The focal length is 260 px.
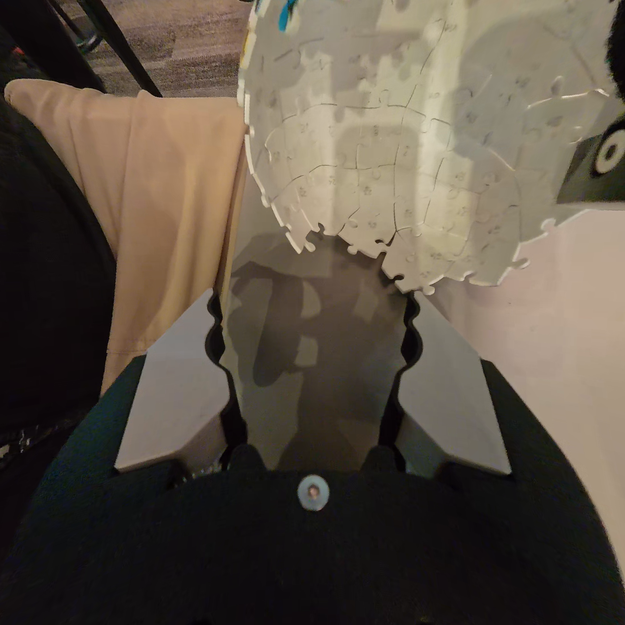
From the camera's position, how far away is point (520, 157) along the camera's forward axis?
0.381ft

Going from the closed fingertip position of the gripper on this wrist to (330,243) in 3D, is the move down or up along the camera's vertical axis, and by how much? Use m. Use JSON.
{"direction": "up", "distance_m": 0.028}

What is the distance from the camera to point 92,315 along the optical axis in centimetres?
16.7

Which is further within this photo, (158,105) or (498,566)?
(158,105)

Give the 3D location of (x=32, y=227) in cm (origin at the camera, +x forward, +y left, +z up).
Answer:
(14.8, 15.8, 4.8)

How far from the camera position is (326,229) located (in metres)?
0.155

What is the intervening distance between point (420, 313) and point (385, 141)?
10.0 centimetres

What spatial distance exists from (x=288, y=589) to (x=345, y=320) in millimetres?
120

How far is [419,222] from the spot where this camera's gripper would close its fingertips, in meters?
0.073

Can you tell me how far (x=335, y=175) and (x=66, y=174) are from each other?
0.194 meters

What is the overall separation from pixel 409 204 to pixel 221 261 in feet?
0.463

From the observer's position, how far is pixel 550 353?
5.24 inches

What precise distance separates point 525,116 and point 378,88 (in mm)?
64

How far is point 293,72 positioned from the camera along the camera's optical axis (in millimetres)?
104

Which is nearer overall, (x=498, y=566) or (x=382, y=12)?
(x=498, y=566)

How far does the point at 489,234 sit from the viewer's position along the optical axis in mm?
132

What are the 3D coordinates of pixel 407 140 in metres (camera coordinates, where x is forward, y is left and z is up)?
(0.141, -0.051, 0.093)

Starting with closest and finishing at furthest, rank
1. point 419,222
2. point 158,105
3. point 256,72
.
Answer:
point 256,72 < point 419,222 < point 158,105

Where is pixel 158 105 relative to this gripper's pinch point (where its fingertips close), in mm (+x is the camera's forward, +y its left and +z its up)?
(55, 122, 149)

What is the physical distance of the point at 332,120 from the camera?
0.132 meters

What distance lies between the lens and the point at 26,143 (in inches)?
6.53

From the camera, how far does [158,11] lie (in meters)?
1.320

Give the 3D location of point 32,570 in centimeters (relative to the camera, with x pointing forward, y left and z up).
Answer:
(4.3, 4.6, -4.2)

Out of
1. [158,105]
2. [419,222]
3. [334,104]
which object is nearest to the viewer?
[334,104]

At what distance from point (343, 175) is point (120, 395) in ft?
0.480

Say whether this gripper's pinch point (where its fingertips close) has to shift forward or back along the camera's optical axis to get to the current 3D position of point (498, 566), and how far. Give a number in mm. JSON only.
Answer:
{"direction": "back", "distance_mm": 111}
